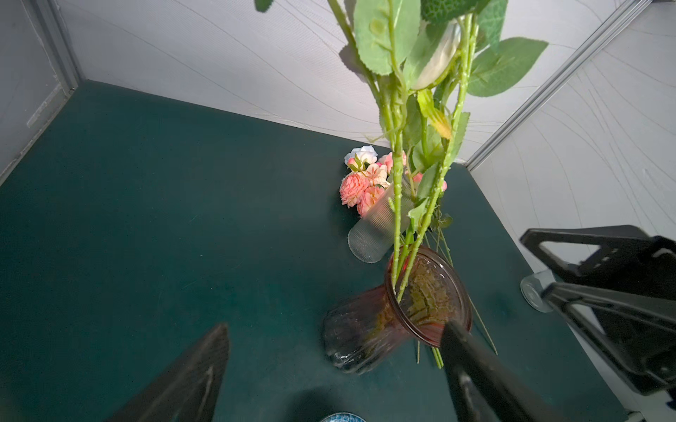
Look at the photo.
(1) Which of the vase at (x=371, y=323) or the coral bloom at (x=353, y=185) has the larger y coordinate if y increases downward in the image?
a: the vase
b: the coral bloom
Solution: a
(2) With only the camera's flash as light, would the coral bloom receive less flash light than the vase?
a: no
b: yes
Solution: b
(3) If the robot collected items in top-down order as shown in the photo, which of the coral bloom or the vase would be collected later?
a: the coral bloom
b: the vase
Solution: b
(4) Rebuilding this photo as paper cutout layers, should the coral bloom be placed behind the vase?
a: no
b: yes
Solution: b
